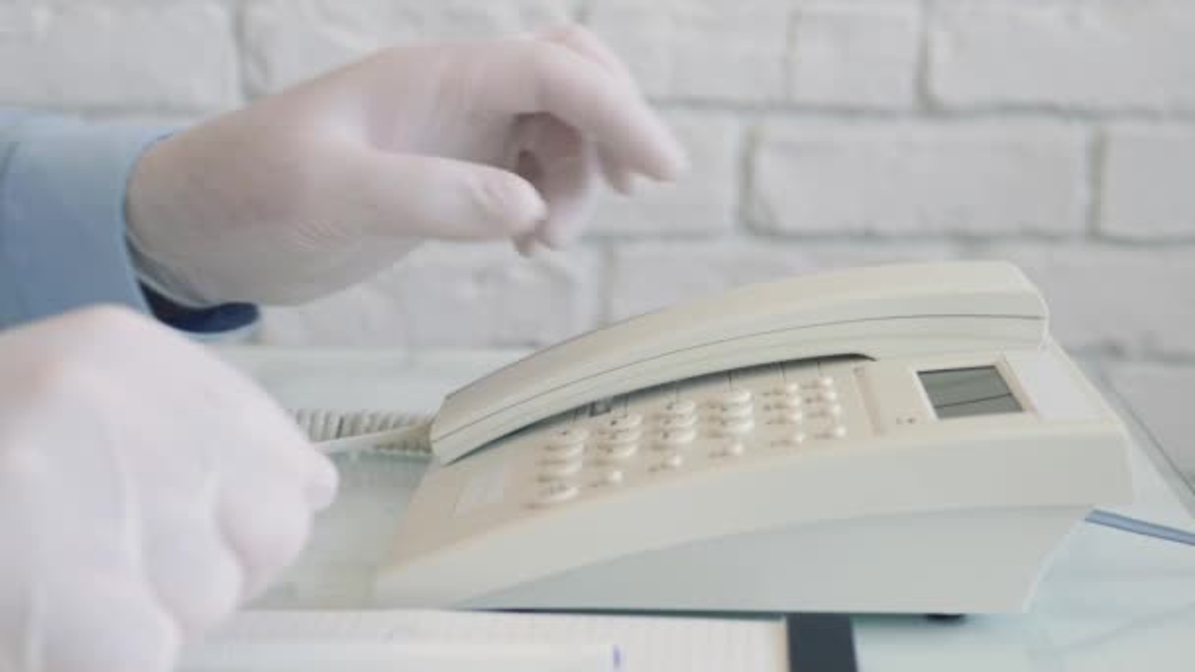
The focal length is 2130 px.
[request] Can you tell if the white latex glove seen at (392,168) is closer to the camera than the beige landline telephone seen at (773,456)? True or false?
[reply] False.
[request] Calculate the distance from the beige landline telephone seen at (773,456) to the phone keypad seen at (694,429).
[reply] 3.9 centimetres.
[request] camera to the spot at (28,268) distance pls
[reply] 81.2 centimetres.
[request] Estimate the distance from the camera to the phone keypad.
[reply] 65.3 centimetres.
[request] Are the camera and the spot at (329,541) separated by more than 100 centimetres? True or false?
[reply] False.
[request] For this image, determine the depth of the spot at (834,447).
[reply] 61.8 centimetres.
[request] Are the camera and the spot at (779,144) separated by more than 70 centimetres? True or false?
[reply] True.
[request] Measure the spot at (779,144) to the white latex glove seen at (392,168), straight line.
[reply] 31.4 centimetres.
